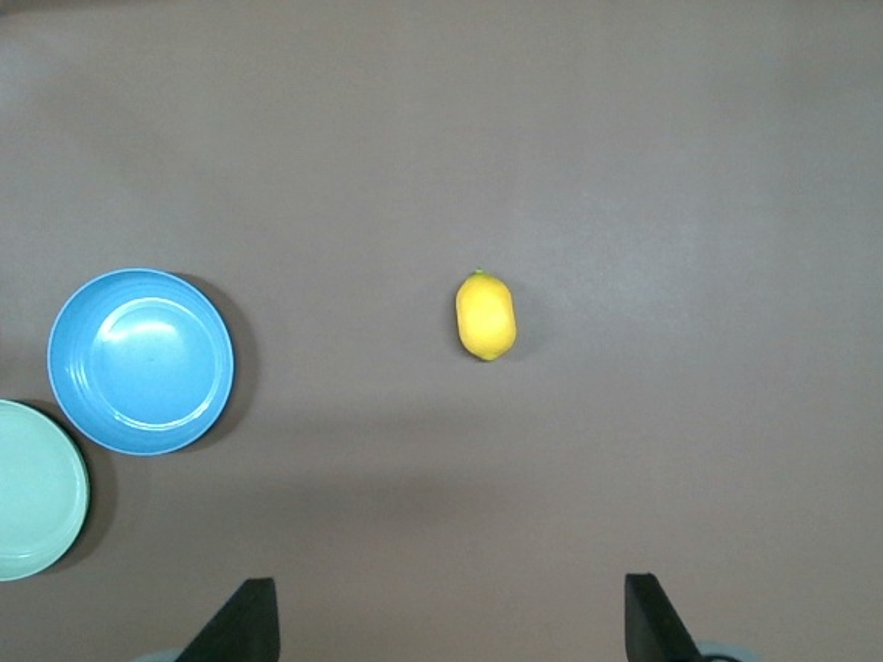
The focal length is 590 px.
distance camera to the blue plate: 64cm
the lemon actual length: 9cm
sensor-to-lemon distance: 57cm
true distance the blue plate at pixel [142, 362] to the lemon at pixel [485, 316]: 38cm
